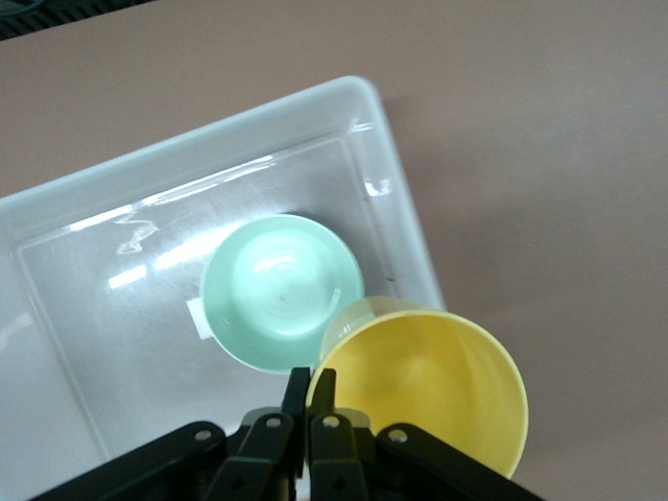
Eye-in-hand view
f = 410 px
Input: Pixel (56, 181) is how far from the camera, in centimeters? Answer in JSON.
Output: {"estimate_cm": 23.1}
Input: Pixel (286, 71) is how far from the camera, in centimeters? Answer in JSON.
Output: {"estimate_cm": 32.8}
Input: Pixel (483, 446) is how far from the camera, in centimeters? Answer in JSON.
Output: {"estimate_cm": 16.1}
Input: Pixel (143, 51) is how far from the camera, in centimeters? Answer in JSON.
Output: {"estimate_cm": 32.3}
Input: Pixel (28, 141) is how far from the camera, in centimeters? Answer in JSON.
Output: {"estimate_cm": 32.6}
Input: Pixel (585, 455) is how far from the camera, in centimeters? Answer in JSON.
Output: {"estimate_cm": 36.8}
